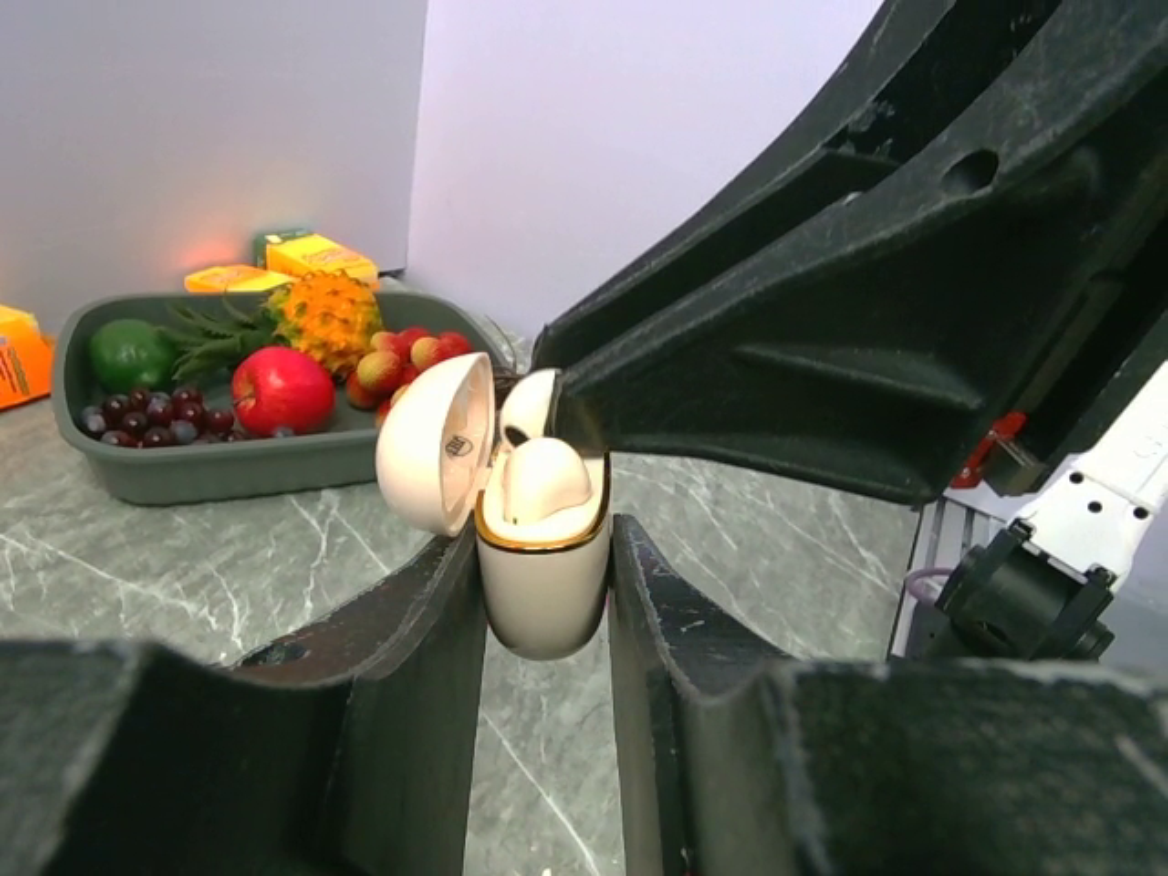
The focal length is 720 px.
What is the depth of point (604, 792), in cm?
40.8
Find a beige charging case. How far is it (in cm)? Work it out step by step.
Pixel: (533, 493)
Opposite edges: (419, 376), (603, 600)
Size in pixels = sqrt((603 - 419)^2 + (600 - 376)^2) = 290 px
Physical size ≈ 5.0 cm
Distance from the camera = focal length * physical size / size in pixels = 720 * 5.0 / 290 = 12.4 cm
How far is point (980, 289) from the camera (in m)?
0.125
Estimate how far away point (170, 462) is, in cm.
48.6
